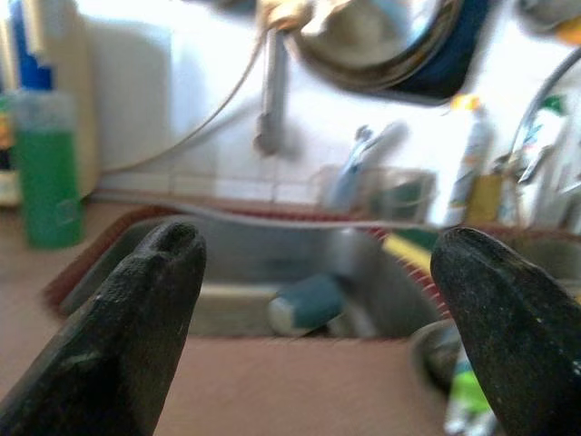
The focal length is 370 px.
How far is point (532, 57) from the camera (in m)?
0.652
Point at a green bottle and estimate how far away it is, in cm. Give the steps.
Position in the image: (43, 113)
Edges: (40, 92), (52, 247)
Size in the image = √((52 − 40)² + (247 − 92)²) = 155 px
Physical size ≈ 16.3 cm
Distance from the camera = focal length × physical size ÷ size in the image = 370 × 16.3 ÷ 155 = 38.9 cm
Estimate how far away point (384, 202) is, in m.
0.585
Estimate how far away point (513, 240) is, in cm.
67.0
